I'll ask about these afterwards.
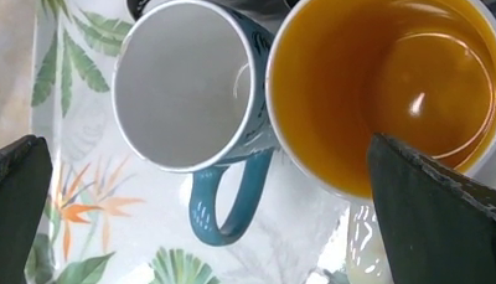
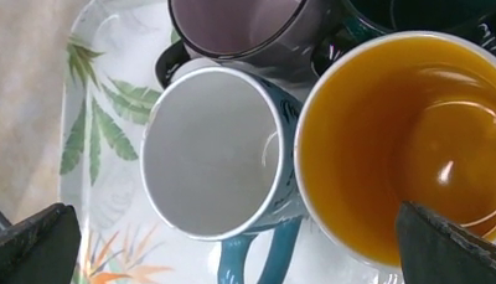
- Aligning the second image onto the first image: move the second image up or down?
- Up.
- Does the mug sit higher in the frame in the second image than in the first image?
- No.
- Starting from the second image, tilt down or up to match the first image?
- Down.
